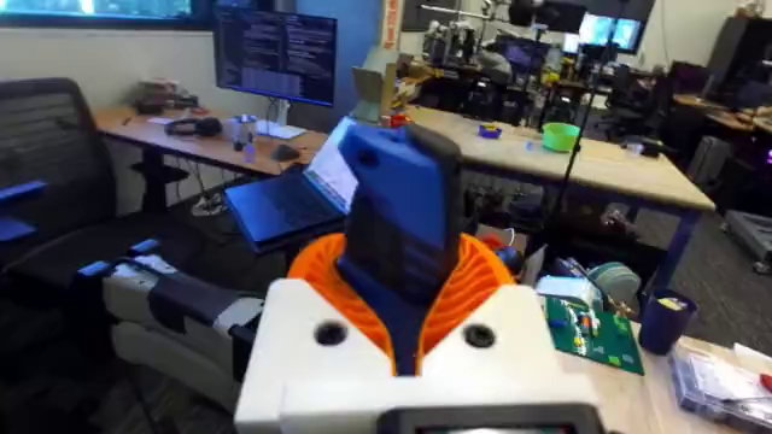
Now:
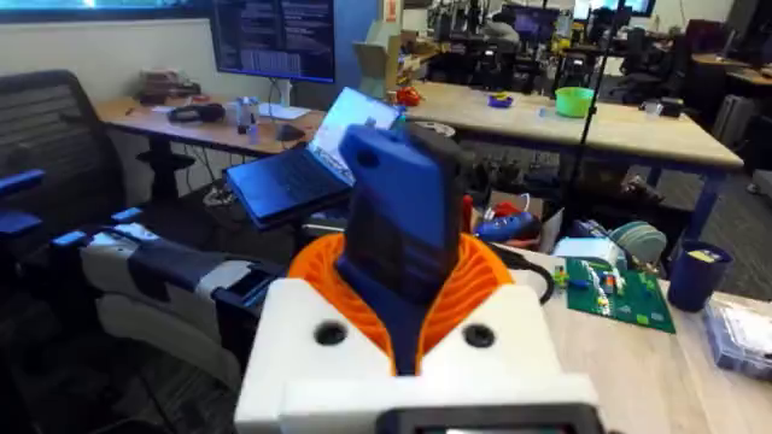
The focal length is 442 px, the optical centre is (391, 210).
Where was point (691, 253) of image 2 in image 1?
[660, 301]
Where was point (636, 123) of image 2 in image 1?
[617, 161]
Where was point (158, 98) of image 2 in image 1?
[155, 108]
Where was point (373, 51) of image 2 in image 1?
[370, 76]
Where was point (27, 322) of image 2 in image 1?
[4, 327]
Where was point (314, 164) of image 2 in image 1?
[311, 191]
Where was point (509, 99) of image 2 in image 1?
[498, 130]
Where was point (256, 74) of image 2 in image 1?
[256, 92]
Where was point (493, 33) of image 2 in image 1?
[486, 62]
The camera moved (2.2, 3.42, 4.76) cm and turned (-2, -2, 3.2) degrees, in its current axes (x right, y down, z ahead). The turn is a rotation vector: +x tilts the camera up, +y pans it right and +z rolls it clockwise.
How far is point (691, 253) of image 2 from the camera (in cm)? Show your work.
Same point in image 1: (660, 301)
Lens distortion: small
Without the rotation = (660, 301) rotated by (2, 2, -3.2) degrees = (684, 271)
Parallax in y = 271 − 253 = 18 px
Pixels from centre = 271 − 210 = 61 px
Depth = (focal length × move down − pixels from centre × move ahead) / parallax = (442 × 3.42 − 61 × 4.76) / 18 = (1511.64 − 290.36) / 18 = 1221.28 / 18 = 67.8 cm
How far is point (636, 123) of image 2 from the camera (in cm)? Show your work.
Same point in image 1: (617, 161)
Lens distortion: small
Without the rotation = (617, 161) rotated by (2, 2, -3.2) degrees = (634, 131)
Parallax in y = 131 − 123 = 8 px, too small to triangulate
Depth ≈ 227.0 cm
